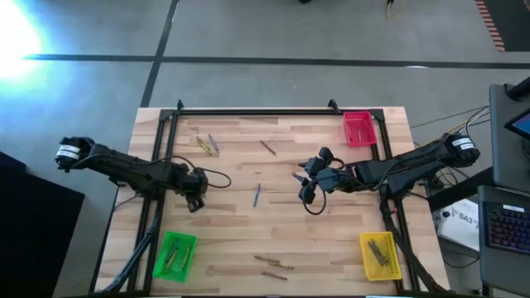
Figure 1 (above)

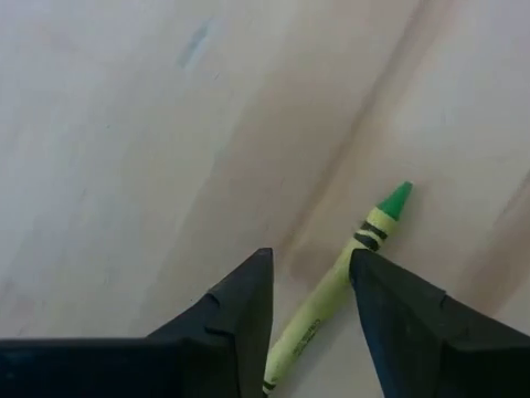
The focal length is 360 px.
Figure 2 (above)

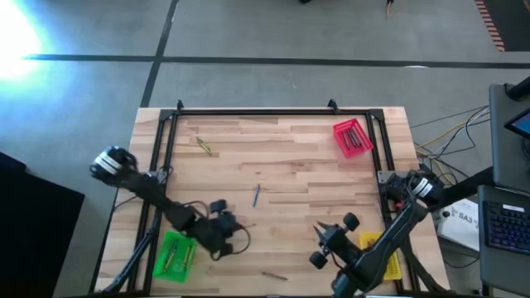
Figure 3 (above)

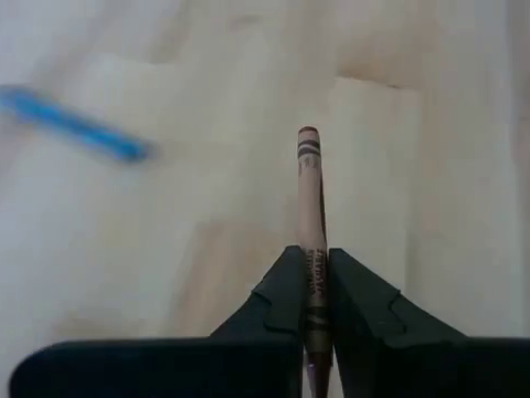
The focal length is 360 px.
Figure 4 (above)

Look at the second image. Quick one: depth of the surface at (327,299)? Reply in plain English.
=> It's 4.5 inches away.
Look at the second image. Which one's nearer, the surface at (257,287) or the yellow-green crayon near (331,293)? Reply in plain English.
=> The surface at (257,287) sits closer.
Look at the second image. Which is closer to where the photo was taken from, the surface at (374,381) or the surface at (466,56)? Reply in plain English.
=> Should be the surface at (466,56).
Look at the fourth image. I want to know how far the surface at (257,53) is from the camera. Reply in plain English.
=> 7.4 inches.
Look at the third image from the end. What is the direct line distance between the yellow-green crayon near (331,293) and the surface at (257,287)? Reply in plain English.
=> I get 1.7 inches.
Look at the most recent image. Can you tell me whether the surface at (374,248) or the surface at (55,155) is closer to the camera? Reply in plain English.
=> Closer: the surface at (374,248)
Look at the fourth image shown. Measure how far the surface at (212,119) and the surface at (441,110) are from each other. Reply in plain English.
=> Best guess: 4.3 inches.
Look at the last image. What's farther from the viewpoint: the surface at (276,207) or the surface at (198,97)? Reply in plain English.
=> The surface at (198,97) is the farther one.
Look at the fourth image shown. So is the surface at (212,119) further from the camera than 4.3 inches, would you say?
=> yep
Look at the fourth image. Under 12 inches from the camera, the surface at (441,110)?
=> yep
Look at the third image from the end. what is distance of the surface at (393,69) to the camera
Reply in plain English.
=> About 4.1 inches from the camera.
